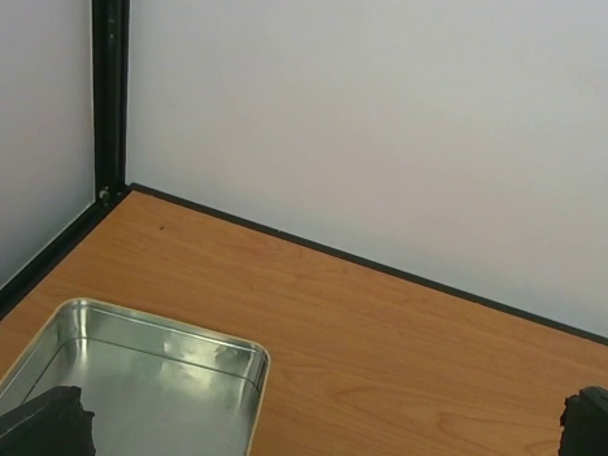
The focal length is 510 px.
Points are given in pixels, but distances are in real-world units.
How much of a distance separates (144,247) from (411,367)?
322mm

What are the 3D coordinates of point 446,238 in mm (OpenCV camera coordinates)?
(182, 13, 645)

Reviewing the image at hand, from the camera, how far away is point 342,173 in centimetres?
62.4

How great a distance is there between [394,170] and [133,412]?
0.382 metres

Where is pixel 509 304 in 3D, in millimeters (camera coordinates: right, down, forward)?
(281, 104, 679)

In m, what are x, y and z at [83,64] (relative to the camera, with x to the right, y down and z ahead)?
(-0.243, -0.181, 0.570)

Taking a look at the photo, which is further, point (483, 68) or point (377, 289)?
point (377, 289)

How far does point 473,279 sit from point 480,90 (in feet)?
0.847

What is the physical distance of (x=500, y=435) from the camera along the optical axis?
486 millimetres

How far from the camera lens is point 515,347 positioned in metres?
0.592

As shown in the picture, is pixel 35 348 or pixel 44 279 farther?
pixel 44 279

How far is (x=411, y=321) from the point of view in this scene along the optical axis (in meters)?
0.587

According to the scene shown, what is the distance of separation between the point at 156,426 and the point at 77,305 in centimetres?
11.9

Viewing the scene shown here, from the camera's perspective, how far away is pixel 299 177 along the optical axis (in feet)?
2.098

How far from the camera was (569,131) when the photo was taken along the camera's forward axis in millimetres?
537

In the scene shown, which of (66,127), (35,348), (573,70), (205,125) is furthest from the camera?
(205,125)

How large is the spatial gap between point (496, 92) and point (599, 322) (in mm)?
360

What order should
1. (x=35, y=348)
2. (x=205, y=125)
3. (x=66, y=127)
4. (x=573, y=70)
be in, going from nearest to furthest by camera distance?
(x=35, y=348), (x=573, y=70), (x=66, y=127), (x=205, y=125)

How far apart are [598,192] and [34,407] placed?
24.40 inches

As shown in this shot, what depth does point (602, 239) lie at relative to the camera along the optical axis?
598 millimetres

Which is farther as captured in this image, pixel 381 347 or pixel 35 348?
pixel 381 347

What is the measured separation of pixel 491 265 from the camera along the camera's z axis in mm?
652

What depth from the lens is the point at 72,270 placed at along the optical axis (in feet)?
1.730
